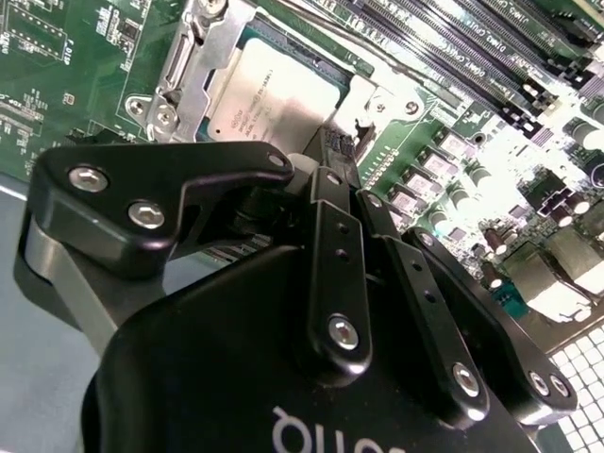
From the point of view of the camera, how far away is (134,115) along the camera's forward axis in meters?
0.153

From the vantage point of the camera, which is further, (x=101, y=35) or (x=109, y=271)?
(x=101, y=35)

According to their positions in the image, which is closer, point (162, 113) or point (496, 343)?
point (496, 343)

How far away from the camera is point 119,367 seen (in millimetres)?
55

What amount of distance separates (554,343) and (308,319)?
16.4 centimetres

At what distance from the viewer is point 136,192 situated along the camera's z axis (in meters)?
0.077

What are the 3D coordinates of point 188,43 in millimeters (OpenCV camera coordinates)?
(-39, -64, 131)

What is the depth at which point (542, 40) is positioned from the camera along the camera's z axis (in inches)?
5.10

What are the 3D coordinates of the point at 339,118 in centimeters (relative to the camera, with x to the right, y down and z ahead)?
(1.5, -4.1, 14.4)

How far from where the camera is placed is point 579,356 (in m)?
0.164

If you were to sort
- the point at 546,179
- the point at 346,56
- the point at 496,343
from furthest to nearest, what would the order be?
the point at 546,179
the point at 346,56
the point at 496,343

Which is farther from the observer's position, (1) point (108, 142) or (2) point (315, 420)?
(1) point (108, 142)

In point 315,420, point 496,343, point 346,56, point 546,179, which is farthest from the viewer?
point 546,179

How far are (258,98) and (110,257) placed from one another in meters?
0.090

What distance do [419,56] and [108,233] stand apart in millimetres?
121

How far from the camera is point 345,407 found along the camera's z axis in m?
0.065

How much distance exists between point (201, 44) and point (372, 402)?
126 mm

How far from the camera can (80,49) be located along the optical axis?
0.140 meters

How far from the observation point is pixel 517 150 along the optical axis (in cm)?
15.7

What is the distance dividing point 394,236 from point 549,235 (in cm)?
11.1

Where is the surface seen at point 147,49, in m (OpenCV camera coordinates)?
(-0.057, -0.066, 0.139)

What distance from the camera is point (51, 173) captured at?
0.070 meters
